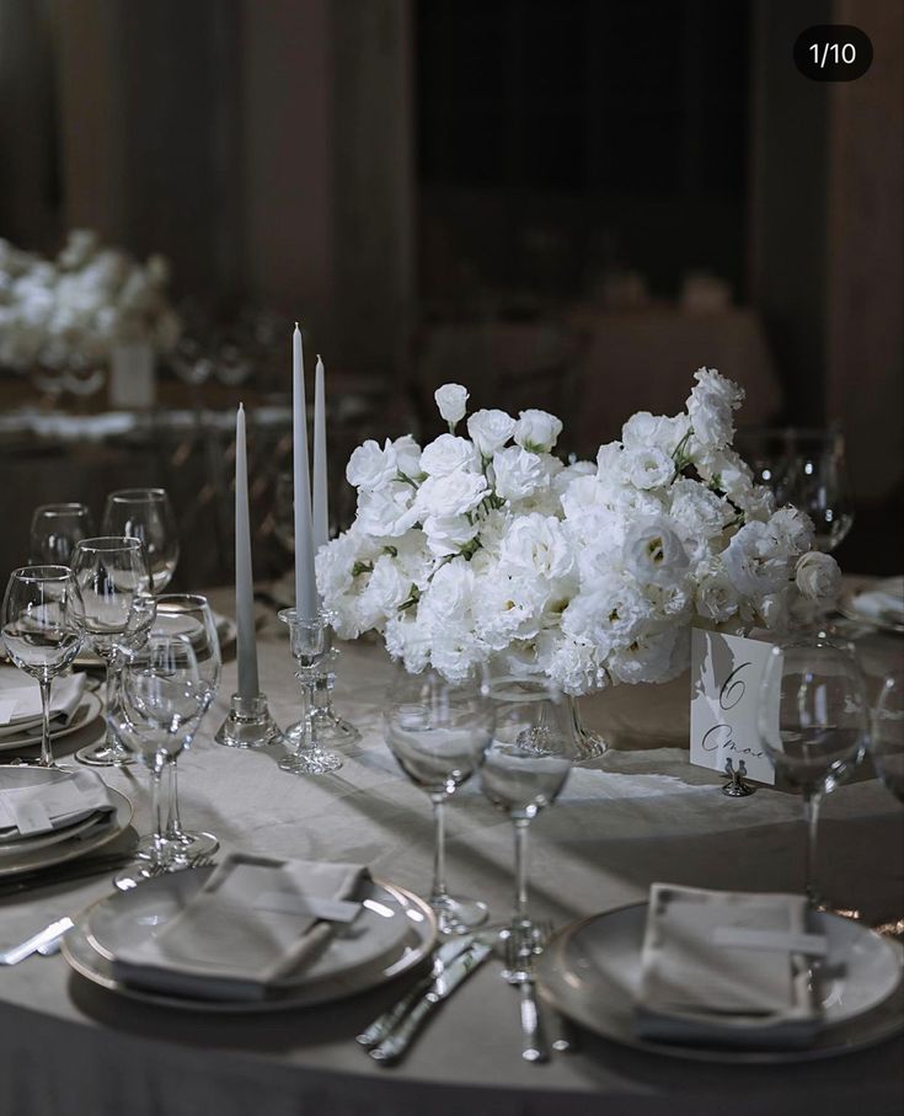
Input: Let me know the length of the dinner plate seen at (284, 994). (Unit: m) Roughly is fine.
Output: It measures roughly 0.3 m.
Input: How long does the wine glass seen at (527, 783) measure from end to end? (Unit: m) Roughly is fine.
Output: close to 0.2 m
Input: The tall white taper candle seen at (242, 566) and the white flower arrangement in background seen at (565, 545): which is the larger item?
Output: Probably the white flower arrangement in background.
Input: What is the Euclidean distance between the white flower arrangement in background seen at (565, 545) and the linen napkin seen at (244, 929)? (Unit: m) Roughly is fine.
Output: It's about 0.5 m.
